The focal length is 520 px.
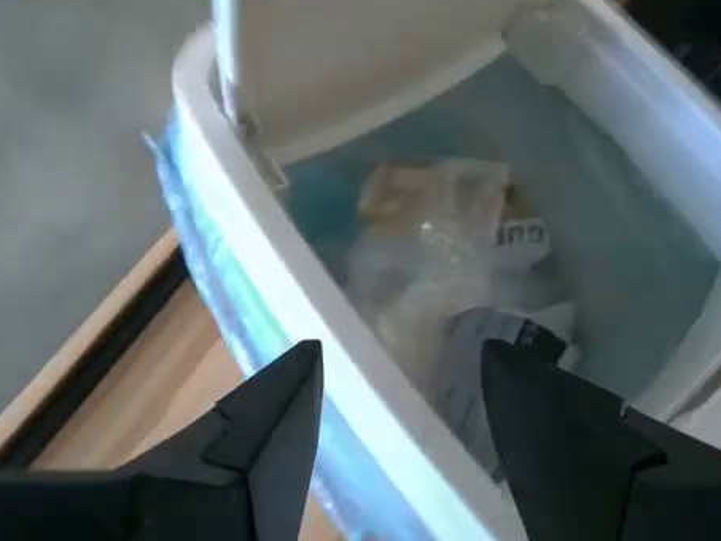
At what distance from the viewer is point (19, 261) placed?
1160mm

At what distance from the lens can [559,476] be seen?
73mm

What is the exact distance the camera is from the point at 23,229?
1.189 meters

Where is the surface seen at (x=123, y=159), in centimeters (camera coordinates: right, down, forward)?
(-60.9, -28.4, 130.6)

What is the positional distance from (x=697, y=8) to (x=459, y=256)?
222.1 centimetres

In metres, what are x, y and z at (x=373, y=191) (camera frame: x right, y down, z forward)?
(0.007, -0.044, 0.289)

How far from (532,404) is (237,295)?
0.122 meters

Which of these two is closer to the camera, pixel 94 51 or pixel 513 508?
pixel 513 508

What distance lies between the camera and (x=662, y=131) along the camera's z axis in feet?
0.715

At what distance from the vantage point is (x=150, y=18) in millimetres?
1499

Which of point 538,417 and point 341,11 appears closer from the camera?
point 538,417

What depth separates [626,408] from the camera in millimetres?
73

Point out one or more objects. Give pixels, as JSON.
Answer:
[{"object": "light-blue bag", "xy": [198, 237]}]

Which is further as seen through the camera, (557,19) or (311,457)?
(557,19)

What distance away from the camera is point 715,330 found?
186mm

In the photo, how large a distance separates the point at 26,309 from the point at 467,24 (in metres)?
1.213

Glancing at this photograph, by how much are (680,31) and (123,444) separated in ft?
7.647

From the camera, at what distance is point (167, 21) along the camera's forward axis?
150.6cm
